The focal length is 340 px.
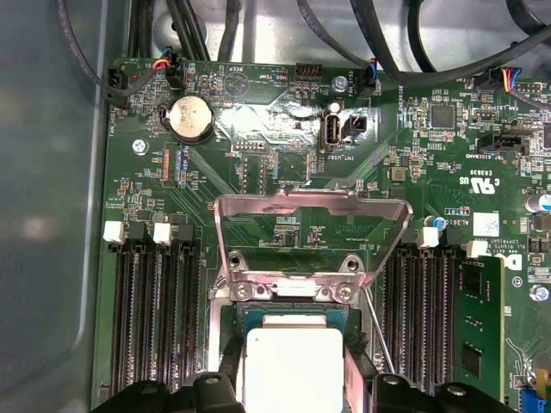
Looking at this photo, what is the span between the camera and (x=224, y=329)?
0.516 ft

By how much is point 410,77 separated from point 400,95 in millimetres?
13

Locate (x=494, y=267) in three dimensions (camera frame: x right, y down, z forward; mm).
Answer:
(88, 22, 135)

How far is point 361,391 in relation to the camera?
0.371 ft

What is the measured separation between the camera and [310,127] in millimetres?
166

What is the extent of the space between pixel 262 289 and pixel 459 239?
0.089 m

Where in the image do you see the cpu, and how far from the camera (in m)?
[292,371], 0.142 m

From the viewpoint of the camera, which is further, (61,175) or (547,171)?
(547,171)

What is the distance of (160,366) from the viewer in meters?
0.155

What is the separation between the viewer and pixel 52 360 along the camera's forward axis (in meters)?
0.128

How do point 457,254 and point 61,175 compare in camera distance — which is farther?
point 457,254

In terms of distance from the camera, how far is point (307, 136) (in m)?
0.166

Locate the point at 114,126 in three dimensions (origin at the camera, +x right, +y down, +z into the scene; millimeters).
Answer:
(-76, -41, 161)

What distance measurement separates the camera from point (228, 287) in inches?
6.21

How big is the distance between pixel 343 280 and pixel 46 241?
0.386ft

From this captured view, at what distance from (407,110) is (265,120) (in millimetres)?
71

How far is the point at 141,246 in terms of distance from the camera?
0.148 m
